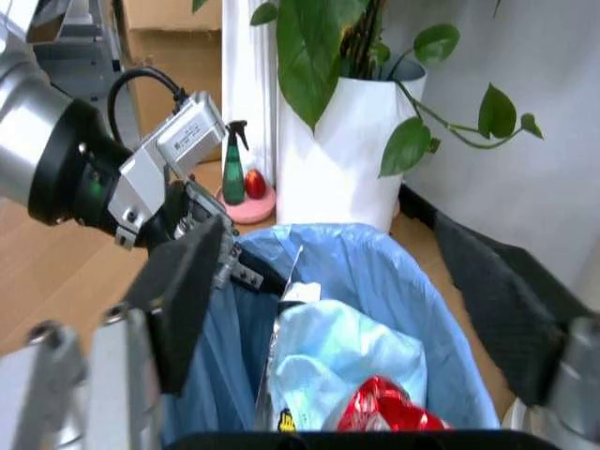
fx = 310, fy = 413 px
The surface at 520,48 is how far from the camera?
76.0 cm
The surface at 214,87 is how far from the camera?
115.0 cm
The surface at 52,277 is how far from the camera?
80.0 cm
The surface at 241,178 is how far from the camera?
104.5 cm
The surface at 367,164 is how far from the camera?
69.3 cm
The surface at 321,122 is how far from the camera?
66.3 cm
